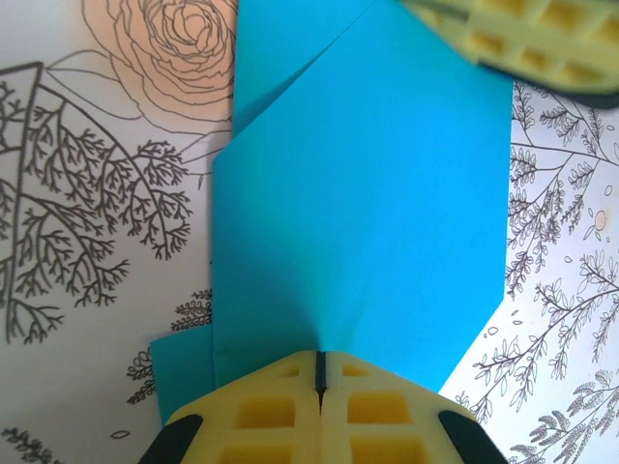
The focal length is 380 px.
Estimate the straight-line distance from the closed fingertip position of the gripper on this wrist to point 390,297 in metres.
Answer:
0.027

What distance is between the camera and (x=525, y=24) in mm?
82

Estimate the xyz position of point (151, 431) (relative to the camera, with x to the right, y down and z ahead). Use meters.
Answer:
(-0.034, 0.042, 0.078)

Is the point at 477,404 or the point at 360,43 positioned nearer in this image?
the point at 360,43

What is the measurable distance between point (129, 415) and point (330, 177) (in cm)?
6.7

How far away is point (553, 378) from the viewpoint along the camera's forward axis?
153mm

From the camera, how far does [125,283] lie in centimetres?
7.3

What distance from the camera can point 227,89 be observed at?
3.12 inches

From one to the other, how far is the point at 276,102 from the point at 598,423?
0.679ft

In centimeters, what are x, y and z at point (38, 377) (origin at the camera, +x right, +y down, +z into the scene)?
(-5.0, 2.6, 6.7)

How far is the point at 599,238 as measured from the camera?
0.161 metres

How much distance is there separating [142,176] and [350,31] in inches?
2.31

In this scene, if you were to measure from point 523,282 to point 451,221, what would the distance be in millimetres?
48

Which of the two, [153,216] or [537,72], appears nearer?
[153,216]

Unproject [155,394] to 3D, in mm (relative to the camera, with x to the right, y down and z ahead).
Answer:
(-33, 34, 78)

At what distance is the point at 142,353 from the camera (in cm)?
7.6

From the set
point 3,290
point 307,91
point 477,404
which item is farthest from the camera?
point 477,404

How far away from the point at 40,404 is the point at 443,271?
0.102 metres

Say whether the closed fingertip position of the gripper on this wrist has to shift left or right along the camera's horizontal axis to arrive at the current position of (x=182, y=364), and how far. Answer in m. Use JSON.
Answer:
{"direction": "left", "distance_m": 0.029}

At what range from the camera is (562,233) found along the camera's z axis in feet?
0.481

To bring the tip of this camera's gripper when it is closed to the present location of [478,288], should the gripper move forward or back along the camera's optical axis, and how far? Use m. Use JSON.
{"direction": "forward", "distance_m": 0.029}

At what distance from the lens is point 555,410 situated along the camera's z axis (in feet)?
0.511

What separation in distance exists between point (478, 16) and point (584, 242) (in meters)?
0.115

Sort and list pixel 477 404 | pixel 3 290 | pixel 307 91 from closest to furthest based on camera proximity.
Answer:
pixel 3 290 < pixel 307 91 < pixel 477 404

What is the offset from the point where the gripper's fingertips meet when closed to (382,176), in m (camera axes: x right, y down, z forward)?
(0.016, -0.049, 0.005)

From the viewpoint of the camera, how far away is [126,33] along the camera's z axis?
0.228ft
